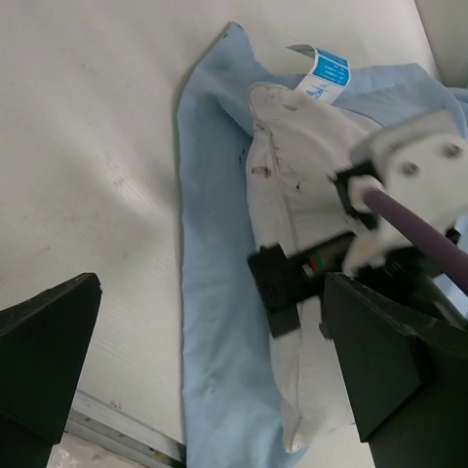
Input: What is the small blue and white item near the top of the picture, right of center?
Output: A label or tag
Input: In order to align with the point at <299, 195>, should the arm translate left or right?
Output: right
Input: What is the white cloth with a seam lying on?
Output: A light blue cloth
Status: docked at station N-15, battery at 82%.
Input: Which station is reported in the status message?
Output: Station N-15
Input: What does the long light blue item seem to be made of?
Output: Fabric
Input: Along the approach direction, how far must the gripper still advance to reach the point at <299, 195> in meters?
Output: 0.147
